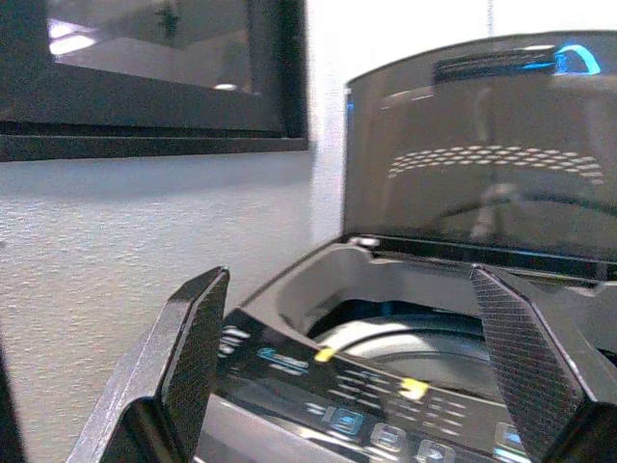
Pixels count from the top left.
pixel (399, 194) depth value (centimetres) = 60.4
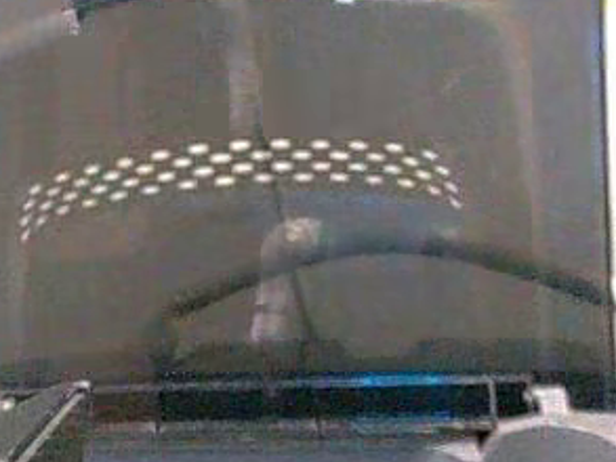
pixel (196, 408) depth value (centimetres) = 48.8
